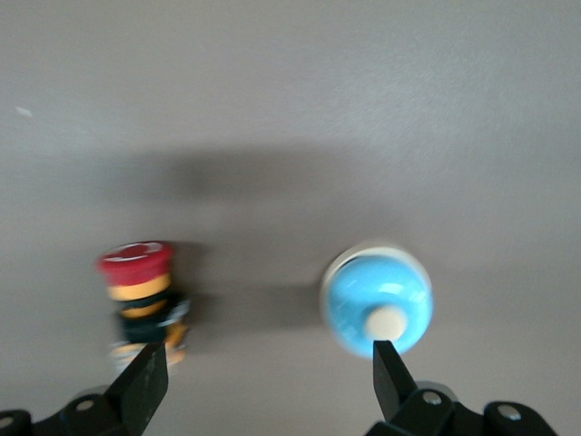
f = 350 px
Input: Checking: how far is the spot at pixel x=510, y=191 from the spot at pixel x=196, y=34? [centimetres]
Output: Close to 19.7 cm.
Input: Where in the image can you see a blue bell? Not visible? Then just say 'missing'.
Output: x=377, y=304
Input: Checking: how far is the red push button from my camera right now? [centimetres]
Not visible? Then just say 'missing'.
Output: Approximately 19.9 cm.
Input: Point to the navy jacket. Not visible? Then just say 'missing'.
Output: missing
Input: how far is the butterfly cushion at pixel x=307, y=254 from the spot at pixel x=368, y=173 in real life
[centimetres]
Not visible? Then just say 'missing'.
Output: missing
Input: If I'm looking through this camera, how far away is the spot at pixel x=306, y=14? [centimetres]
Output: It's roughly 18.5 cm from the lens.
